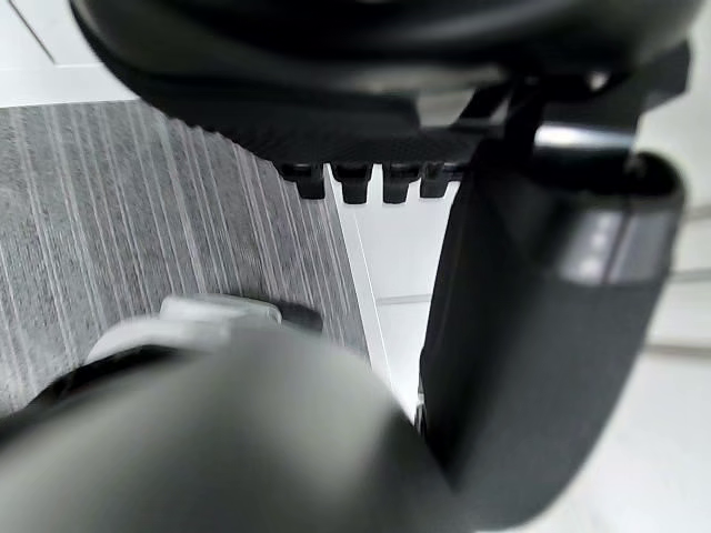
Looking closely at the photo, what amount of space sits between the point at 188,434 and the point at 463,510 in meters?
0.058

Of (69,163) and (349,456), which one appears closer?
(349,456)

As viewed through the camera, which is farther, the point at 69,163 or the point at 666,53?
the point at 69,163

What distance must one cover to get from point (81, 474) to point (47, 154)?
2.140 ft

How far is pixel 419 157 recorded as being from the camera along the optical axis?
0.212 feet

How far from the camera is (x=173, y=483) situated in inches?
2.37

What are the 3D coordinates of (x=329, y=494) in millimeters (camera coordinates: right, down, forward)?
(-8, 39, 62)

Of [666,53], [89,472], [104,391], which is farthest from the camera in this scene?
[104,391]

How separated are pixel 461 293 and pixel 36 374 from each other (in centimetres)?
65.2

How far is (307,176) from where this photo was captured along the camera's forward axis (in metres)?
0.105

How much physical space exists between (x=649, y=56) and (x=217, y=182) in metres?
0.647

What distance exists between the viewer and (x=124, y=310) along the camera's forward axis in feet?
1.700

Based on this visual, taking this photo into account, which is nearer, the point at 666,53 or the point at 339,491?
the point at 666,53

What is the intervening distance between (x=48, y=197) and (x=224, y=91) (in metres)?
0.642

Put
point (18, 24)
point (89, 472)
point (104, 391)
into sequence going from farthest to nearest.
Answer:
1. point (18, 24)
2. point (104, 391)
3. point (89, 472)

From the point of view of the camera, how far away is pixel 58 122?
1.645 ft

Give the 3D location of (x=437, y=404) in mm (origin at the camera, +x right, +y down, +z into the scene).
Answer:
(13, 24, 65)

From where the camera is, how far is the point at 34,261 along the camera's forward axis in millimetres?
477

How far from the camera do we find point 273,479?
0.062 metres

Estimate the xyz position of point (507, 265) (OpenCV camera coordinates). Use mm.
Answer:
(19, -2, 46)

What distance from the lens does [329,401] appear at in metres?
0.090

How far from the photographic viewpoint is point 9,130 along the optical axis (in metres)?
0.474

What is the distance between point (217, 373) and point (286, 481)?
0.042 meters
